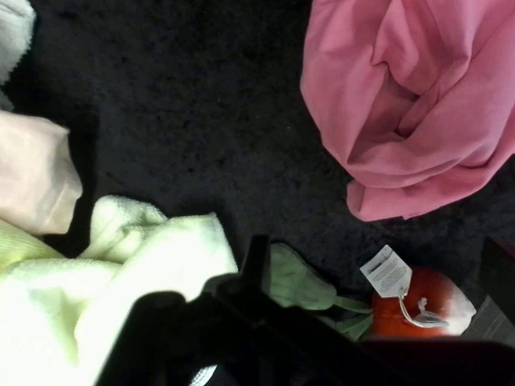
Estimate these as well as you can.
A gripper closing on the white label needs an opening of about 3.2cm.
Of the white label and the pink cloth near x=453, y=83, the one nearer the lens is the pink cloth.
